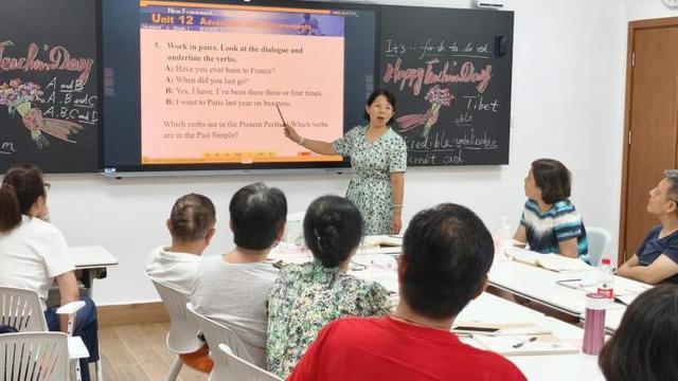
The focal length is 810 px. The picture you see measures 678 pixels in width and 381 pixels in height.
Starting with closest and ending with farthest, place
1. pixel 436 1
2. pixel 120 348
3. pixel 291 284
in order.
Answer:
pixel 291 284
pixel 120 348
pixel 436 1

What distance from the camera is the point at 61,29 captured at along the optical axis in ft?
16.3

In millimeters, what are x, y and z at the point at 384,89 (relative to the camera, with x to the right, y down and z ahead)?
(320, -718, 5777)

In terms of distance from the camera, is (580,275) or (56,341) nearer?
(56,341)

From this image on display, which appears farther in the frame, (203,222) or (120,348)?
(120,348)

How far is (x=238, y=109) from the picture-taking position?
5430 mm

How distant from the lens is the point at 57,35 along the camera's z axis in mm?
4949

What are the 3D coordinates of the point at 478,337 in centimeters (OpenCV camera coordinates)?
(45, 47, 261)

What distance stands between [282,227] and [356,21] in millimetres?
3215

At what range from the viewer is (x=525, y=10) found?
20.6 feet

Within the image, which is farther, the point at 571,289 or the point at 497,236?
the point at 497,236

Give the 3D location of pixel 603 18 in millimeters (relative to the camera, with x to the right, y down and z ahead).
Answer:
(2132, -1389, 6562)

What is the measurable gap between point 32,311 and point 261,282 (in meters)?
1.01

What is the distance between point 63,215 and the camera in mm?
5117

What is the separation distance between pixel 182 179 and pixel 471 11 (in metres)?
2.46

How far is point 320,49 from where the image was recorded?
5609mm

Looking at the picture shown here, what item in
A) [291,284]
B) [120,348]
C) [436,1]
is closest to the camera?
[291,284]

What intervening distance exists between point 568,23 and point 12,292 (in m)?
4.89

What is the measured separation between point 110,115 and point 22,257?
6.69ft

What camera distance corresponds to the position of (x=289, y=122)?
5590mm

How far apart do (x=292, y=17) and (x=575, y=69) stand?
8.01 ft

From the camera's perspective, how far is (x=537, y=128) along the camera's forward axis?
6.44m

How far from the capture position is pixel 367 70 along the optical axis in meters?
5.75
